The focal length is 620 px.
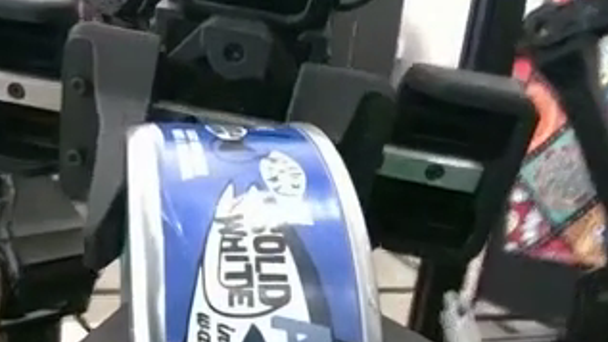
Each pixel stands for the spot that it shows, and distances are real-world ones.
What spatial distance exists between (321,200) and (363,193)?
10.0cm

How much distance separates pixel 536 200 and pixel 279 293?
2695mm

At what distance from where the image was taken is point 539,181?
262.1 centimetres

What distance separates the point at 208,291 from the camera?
0.08m

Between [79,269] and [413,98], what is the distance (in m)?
0.33

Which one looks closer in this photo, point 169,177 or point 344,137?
point 169,177

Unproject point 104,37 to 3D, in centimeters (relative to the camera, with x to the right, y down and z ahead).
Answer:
(-5.8, -3.9, 17.7)

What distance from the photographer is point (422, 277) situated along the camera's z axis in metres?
0.58

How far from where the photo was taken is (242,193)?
94 millimetres

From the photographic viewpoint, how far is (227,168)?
9.7 centimetres

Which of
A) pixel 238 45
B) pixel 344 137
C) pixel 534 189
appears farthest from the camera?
pixel 534 189

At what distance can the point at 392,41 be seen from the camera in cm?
397.0

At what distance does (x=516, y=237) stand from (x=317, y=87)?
2644 mm

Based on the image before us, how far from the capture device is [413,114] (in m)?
0.21

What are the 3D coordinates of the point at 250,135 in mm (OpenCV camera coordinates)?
(-9, -6, 106)

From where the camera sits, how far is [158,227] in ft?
0.29

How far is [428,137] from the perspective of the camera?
214mm

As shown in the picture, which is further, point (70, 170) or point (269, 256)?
point (70, 170)

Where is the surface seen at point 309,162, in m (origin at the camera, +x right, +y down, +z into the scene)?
(0.000, -0.001, 0.101)

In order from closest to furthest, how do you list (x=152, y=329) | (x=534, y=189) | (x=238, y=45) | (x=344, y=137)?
(x=152, y=329), (x=344, y=137), (x=238, y=45), (x=534, y=189)

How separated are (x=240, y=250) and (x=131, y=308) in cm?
1.8

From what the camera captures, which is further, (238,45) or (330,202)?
(238,45)
